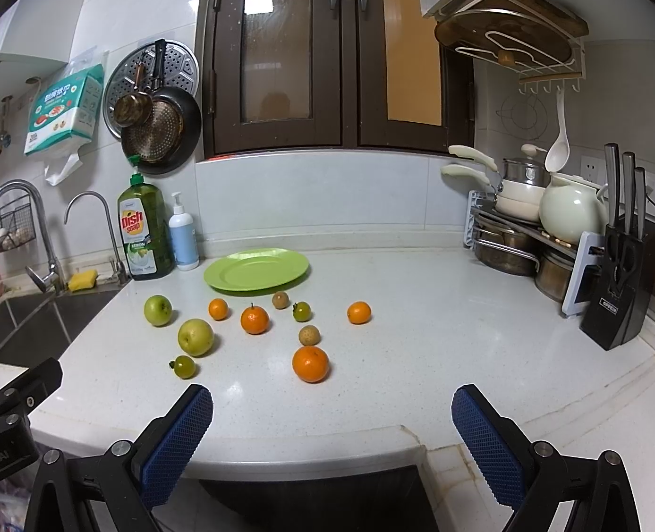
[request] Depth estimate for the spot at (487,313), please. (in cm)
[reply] 44.4 cm.
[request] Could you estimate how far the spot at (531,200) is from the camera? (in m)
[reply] 0.538 m.
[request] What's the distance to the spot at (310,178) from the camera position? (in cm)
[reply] 69.2 cm.
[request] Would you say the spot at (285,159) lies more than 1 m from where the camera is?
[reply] No.
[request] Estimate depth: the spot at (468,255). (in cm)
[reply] 71.8 cm.
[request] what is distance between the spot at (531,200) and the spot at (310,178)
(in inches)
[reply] 20.8 in.
